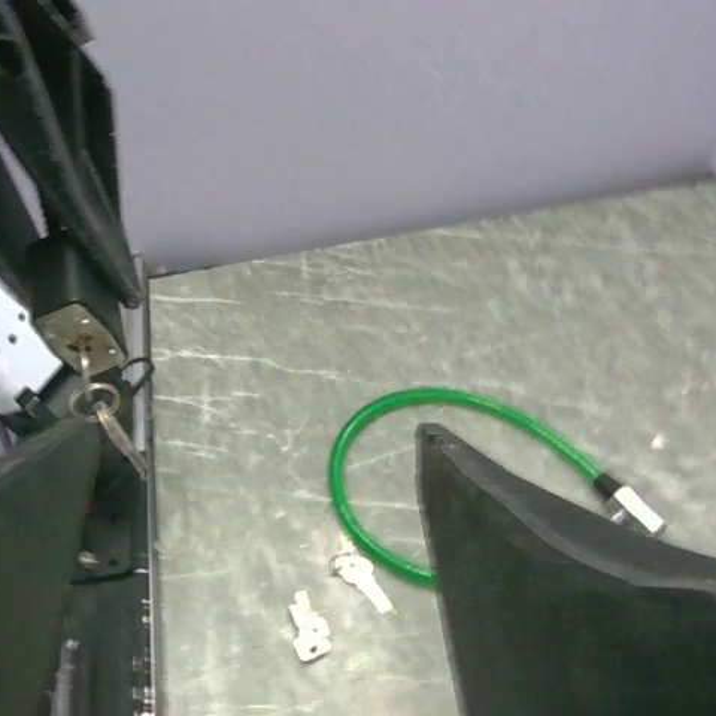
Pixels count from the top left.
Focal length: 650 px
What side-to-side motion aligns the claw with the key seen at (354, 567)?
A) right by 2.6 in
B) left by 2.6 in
A
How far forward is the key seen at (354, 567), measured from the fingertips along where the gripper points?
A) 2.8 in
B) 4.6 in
B
